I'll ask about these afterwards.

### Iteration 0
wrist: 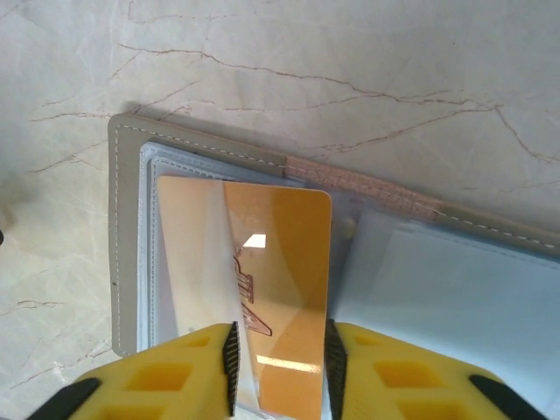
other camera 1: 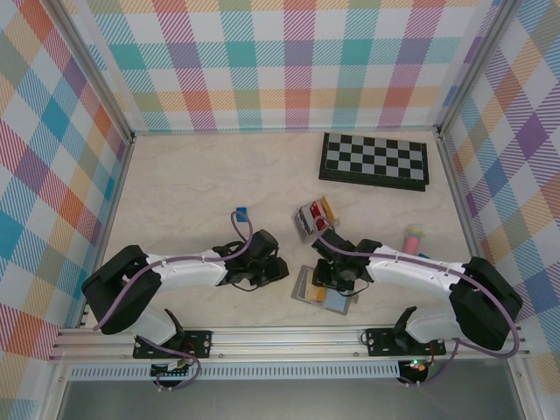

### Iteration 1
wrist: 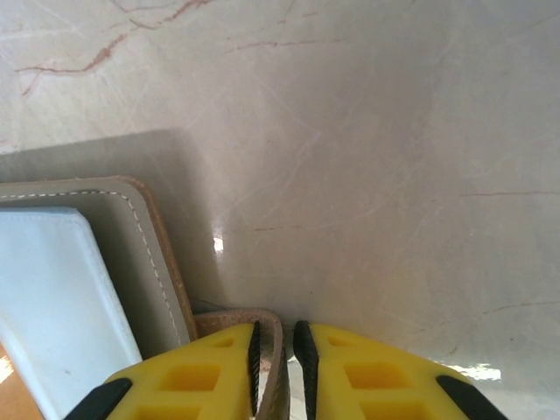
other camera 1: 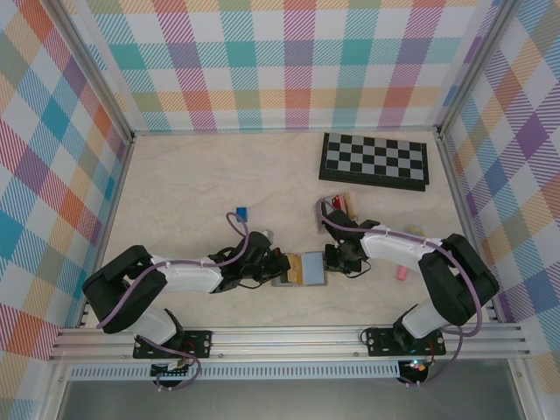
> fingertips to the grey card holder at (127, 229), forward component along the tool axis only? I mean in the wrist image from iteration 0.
4.6 cm
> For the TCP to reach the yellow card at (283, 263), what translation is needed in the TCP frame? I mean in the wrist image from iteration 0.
0.1 cm right, 1.4 cm up, 1.6 cm forward
